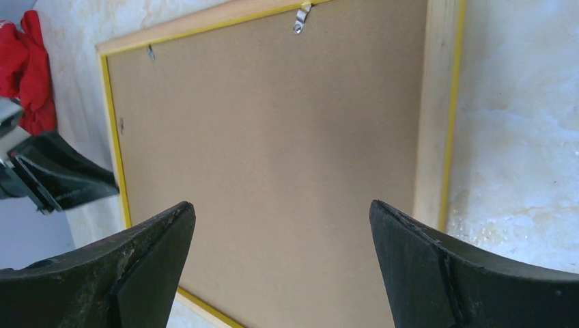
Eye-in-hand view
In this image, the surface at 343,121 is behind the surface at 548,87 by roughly 7.0 centimeters.
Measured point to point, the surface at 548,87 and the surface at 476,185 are 6.0 centimeters apart.
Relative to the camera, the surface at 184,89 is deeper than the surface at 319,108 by 9.7 centimeters.
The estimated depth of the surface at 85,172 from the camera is 43.3 centimeters.
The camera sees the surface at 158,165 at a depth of 38.4 centimeters.
